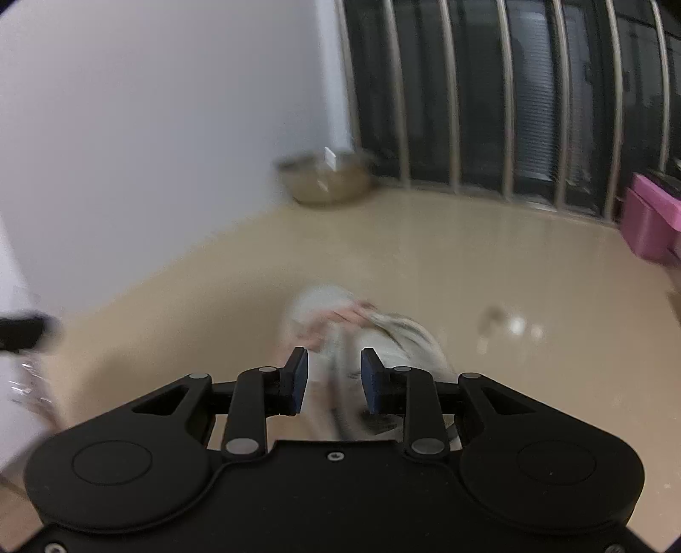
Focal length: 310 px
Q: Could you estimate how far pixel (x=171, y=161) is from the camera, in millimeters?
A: 508
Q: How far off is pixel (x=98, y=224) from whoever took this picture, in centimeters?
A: 41.5
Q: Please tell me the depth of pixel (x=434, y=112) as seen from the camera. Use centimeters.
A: 65.8
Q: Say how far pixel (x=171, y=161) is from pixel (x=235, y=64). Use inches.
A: 10.5
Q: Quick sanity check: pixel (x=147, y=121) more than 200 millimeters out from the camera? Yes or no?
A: Yes
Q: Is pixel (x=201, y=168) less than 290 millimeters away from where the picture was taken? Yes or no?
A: No
